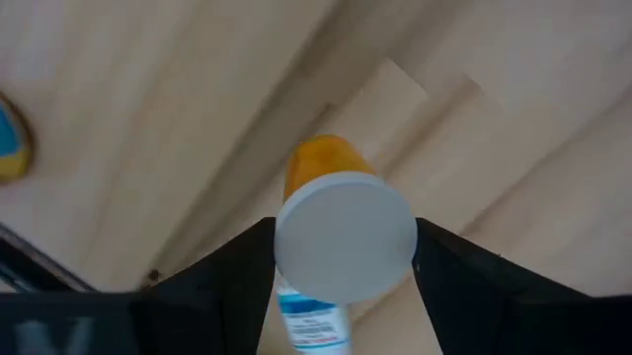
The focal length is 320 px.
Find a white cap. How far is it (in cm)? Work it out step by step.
Pixel: (346, 238)
Opposite edges: (276, 237), (416, 237)
Span in the image = 416 − 276 = 140 px
Physical span ≈ 4.3 cm
Distance from the camera = focal length × physical span ÷ span in the image = 320 × 4.3 ÷ 140 = 9.8 cm
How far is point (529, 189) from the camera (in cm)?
23.8
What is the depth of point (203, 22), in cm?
19.0
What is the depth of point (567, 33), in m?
0.206
